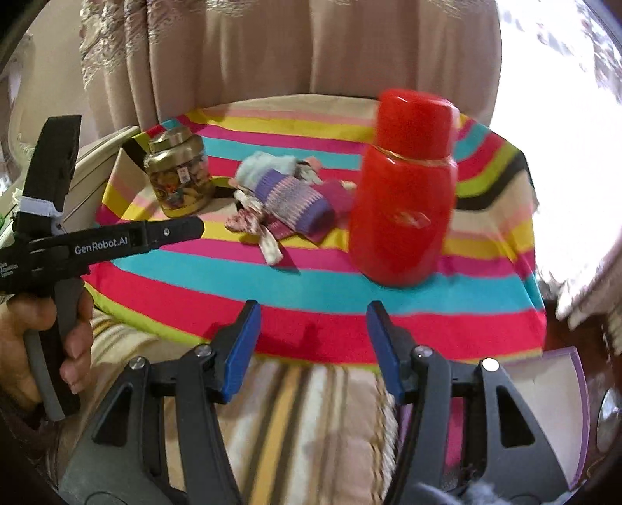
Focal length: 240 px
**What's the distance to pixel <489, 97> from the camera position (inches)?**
15.8 inches

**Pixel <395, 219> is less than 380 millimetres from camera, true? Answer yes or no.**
yes

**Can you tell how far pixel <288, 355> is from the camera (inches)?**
9.5 inches

